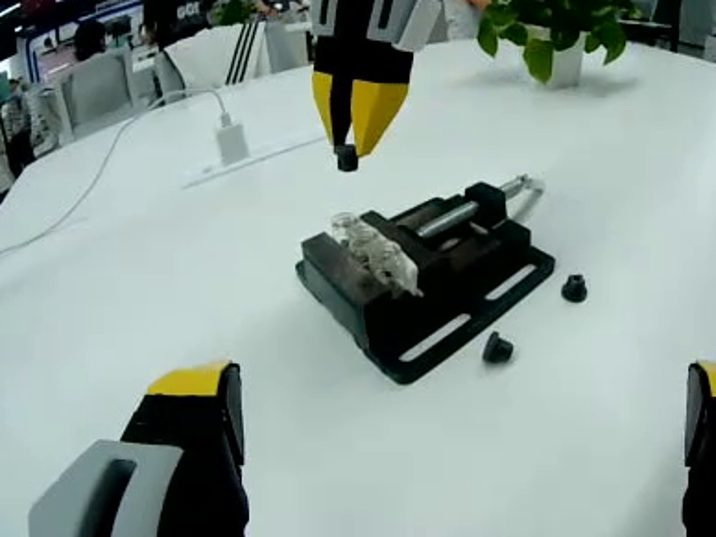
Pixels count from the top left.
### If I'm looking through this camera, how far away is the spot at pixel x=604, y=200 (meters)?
0.319

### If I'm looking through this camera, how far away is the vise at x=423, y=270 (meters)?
0.222

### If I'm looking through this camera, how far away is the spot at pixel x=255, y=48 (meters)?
1.049

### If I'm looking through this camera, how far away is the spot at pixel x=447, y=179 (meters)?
0.391

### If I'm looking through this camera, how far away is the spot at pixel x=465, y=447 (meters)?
0.176

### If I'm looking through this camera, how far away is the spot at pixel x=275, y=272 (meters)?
0.309

